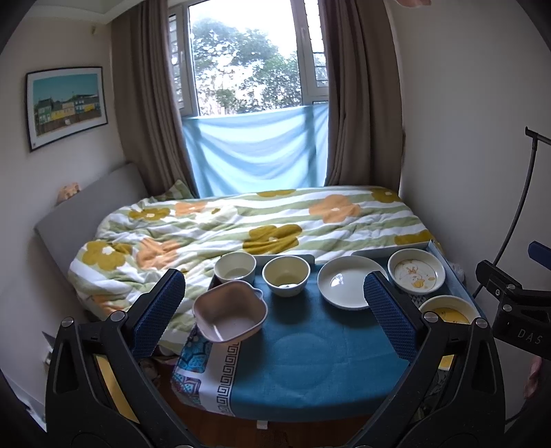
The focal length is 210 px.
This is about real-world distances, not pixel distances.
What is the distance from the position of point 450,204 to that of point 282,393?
1082 millimetres

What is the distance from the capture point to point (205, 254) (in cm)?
95.1

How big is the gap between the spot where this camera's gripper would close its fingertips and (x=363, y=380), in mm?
347

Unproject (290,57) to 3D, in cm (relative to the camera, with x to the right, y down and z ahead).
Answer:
(12.0, -118.0, 132.1)

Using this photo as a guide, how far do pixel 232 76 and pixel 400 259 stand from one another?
1.638 metres

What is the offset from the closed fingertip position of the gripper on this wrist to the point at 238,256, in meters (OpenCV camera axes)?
(-0.100, 0.090, 0.446)

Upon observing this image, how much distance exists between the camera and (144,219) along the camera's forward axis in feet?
3.732

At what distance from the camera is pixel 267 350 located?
363 millimetres

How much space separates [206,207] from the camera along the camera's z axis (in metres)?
1.339

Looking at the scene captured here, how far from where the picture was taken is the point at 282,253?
2.920 ft

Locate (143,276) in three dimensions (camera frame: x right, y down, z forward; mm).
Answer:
(-615, 307, 824)

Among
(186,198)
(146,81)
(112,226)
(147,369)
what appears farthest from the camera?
(186,198)

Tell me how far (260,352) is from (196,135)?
5.393 ft

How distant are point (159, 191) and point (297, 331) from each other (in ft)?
5.682

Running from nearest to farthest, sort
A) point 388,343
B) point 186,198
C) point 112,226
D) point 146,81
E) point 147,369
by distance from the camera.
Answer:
point 388,343 → point 147,369 → point 112,226 → point 146,81 → point 186,198

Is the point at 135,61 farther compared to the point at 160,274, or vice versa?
the point at 135,61

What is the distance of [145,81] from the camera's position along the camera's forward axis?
1.185m

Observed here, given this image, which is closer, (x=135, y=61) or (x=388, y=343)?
(x=388, y=343)

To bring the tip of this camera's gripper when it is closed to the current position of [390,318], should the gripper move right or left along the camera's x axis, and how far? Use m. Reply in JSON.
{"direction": "right", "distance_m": 0.052}

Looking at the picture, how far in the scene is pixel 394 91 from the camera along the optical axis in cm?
111.7

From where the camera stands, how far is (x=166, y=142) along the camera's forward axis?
148.2 centimetres

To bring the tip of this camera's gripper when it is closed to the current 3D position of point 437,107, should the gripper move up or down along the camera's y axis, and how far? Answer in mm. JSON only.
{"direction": "up", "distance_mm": 582}

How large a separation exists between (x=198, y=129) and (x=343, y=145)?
3.732ft

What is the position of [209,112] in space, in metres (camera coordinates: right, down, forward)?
(-0.530, -0.799, 1.539)

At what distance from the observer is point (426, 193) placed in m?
1.042

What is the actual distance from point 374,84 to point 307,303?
141.1cm

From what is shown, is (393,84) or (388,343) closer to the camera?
(388,343)
